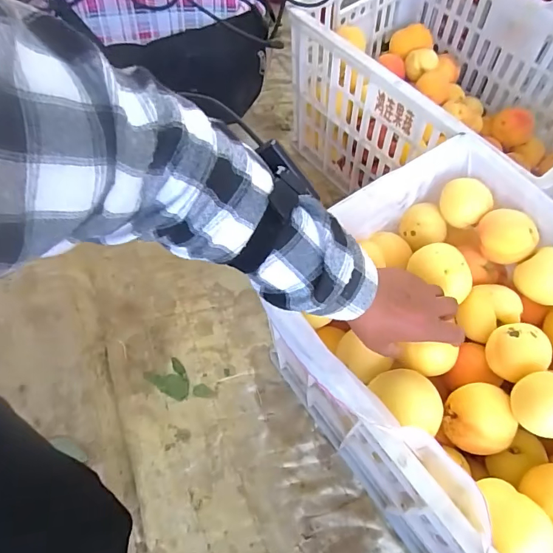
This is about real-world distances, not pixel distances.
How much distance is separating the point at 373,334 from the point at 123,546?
26.0cm

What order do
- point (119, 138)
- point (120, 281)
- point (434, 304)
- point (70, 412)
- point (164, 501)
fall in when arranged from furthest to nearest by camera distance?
point (120, 281), point (70, 412), point (164, 501), point (434, 304), point (119, 138)

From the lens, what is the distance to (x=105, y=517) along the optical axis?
12.65 inches

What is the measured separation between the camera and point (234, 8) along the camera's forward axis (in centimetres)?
66.5

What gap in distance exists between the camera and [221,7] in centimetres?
65.7

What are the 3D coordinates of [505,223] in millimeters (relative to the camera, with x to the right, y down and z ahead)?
(273, -63, 487)

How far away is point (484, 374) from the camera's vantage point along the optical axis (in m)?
0.474

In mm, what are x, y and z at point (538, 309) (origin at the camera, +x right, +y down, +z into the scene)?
(320, 40, 493)

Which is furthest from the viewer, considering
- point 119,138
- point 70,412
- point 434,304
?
point 70,412

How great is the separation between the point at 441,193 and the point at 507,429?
0.993 ft

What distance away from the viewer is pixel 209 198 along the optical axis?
0.294 meters

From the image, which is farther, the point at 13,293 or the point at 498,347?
the point at 13,293

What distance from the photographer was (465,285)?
485mm

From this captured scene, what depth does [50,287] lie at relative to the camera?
31.64 inches

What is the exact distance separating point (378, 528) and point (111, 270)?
2.016 ft

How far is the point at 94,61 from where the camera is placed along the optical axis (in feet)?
0.749

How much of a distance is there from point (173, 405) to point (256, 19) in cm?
60.6

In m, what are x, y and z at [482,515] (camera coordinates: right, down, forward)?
(0.178, 0.206, 0.352)

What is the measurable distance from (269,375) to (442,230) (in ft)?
1.176

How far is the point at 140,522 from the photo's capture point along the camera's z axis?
62.1 centimetres

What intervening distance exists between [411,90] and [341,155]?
0.249 m

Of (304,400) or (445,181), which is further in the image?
(304,400)
